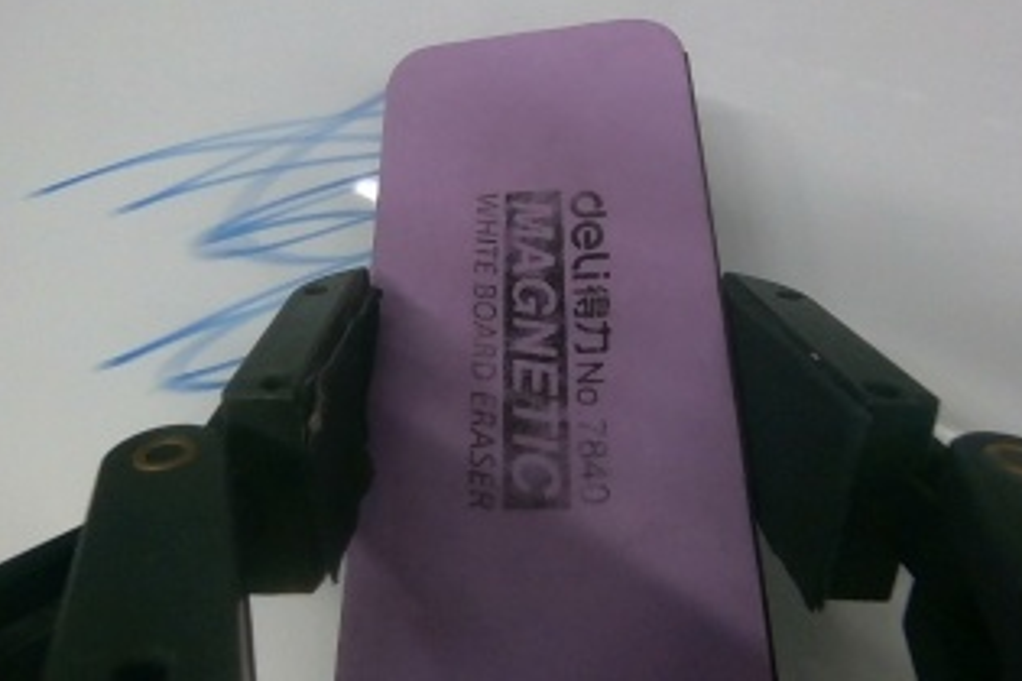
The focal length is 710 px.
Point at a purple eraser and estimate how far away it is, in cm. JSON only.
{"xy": [553, 565], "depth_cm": 7.5}
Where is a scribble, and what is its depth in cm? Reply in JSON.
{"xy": [293, 167], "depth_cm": 15.4}
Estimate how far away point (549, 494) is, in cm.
7.8
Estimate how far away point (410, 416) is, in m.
0.084
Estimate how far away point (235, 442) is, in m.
0.069
